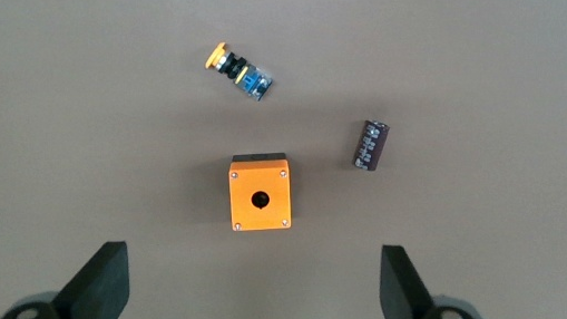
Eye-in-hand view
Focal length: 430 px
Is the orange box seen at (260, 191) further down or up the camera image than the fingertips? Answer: up
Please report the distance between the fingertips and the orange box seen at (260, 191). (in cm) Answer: approximately 36.8 centimetres
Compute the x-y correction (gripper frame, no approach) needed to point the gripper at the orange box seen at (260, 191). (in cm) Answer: 1.9 centimetres left, 9.5 centimetres down
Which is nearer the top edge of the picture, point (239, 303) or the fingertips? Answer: the fingertips
